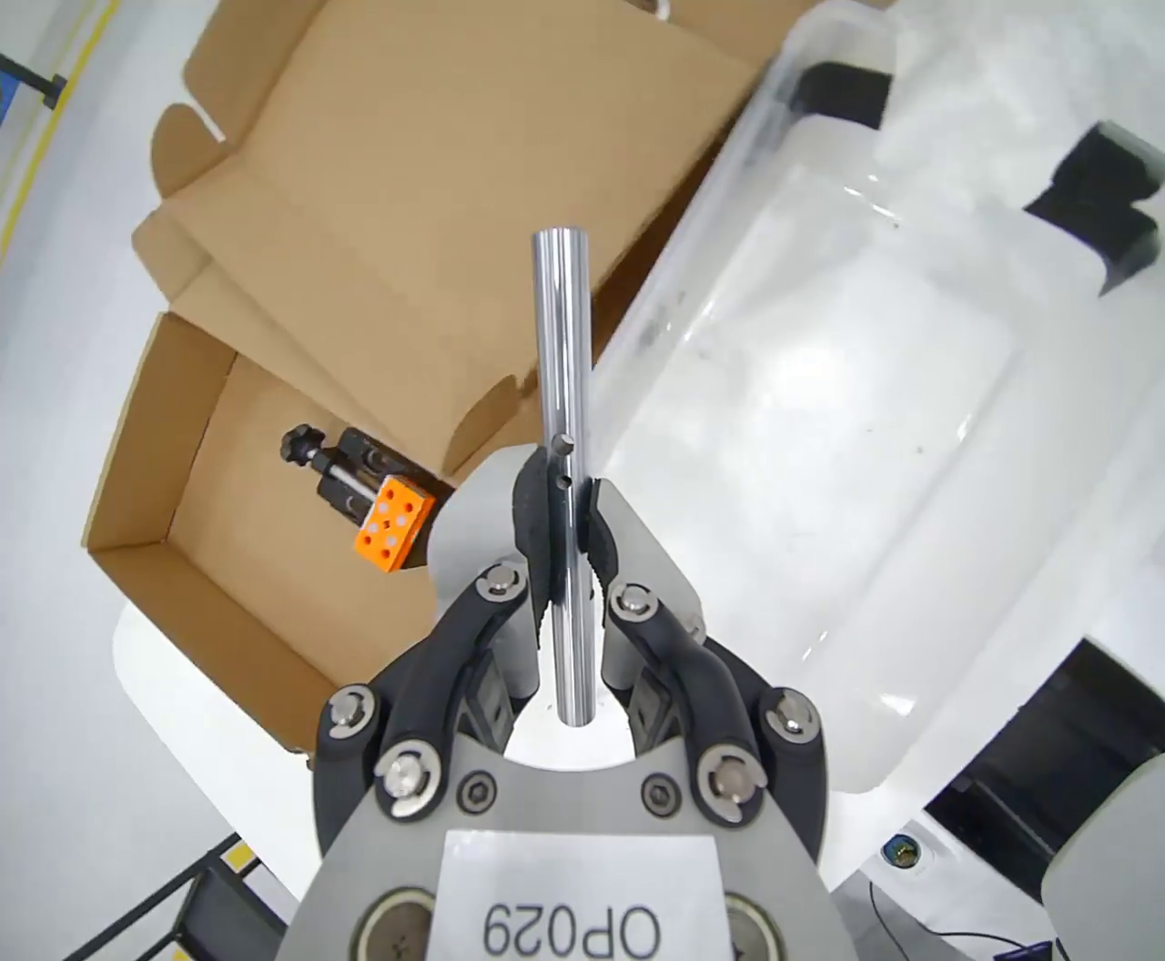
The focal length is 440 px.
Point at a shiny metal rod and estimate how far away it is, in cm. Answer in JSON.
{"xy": [564, 364], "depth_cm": 11.7}
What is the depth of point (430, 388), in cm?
25.0
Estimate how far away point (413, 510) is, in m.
0.271
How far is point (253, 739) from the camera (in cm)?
36.2
